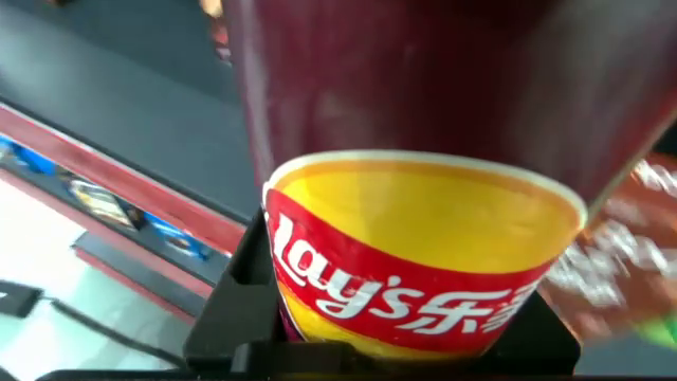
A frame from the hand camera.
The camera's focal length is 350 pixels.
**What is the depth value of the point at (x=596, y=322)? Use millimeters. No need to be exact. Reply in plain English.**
The depth of the point at (x=596, y=322) is 222 mm.

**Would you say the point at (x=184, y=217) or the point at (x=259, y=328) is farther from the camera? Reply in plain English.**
For the point at (x=184, y=217) versus the point at (x=259, y=328), the deeper object is the point at (x=184, y=217).

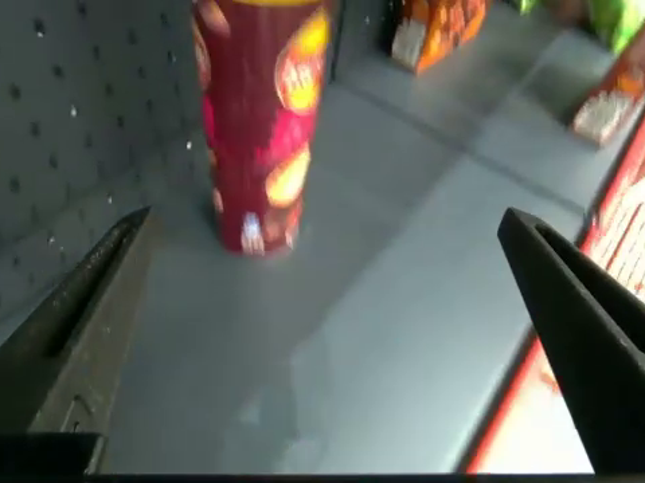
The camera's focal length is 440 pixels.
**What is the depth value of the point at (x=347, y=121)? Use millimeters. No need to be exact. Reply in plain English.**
The depth of the point at (x=347, y=121) is 392 mm.

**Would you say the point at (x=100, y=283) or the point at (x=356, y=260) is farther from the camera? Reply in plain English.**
For the point at (x=100, y=283) versus the point at (x=356, y=260), the deeper object is the point at (x=356, y=260).

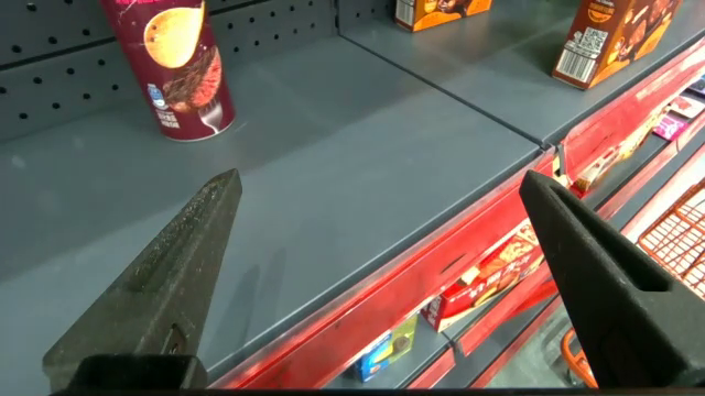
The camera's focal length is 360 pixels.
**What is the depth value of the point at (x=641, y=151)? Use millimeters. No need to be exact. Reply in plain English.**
The depth of the point at (x=641, y=151) is 801 mm.

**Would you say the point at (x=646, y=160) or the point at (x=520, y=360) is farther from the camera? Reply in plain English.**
For the point at (x=646, y=160) versus the point at (x=520, y=360), the deeper object is the point at (x=520, y=360).

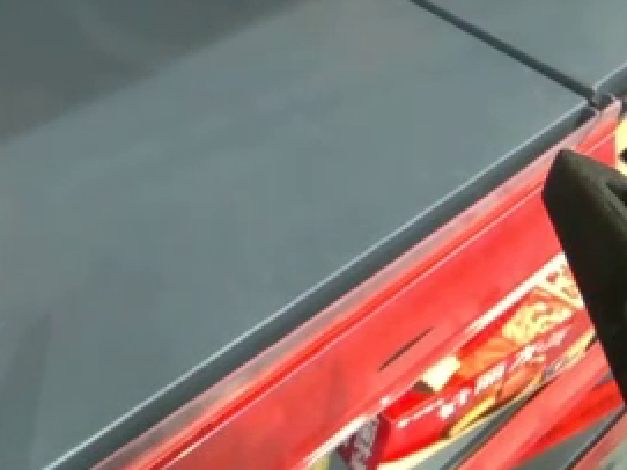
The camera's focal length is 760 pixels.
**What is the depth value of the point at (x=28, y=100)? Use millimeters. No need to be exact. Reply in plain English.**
The depth of the point at (x=28, y=100) is 266 mm.

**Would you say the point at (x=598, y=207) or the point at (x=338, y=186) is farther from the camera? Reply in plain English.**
For the point at (x=598, y=207) versus the point at (x=338, y=186), the deeper object is the point at (x=338, y=186).

